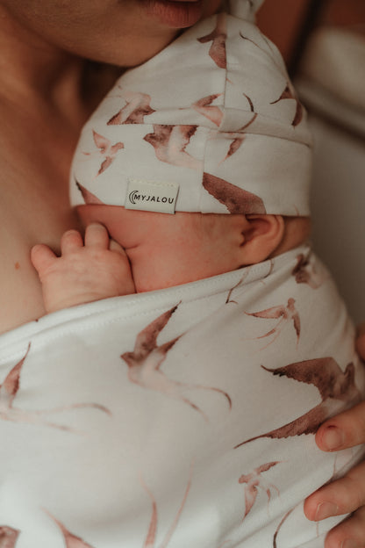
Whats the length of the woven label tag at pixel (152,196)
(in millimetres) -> 26 millimetres.
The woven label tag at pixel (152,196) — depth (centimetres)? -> 34.9 centimetres.
